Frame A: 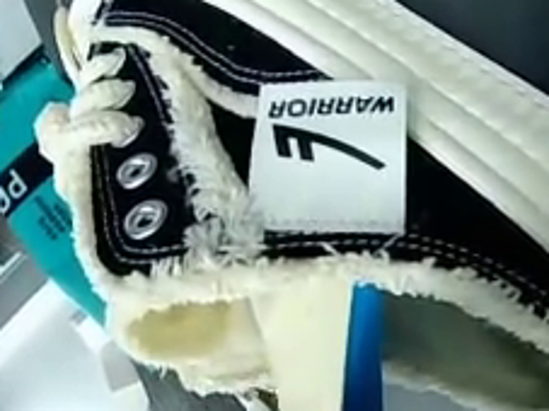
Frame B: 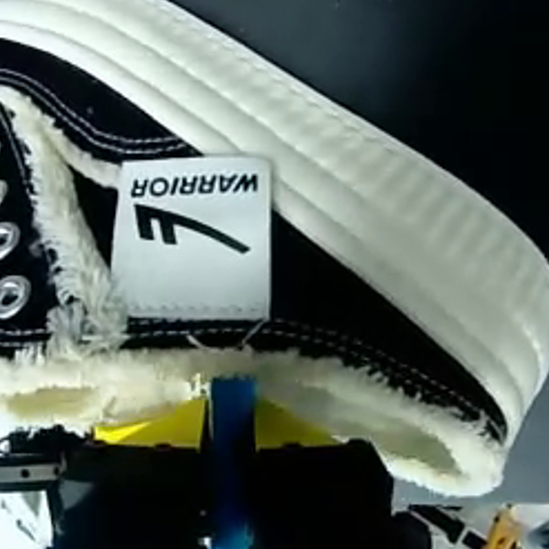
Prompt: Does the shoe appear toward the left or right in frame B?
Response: right

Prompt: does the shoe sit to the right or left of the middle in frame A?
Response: right

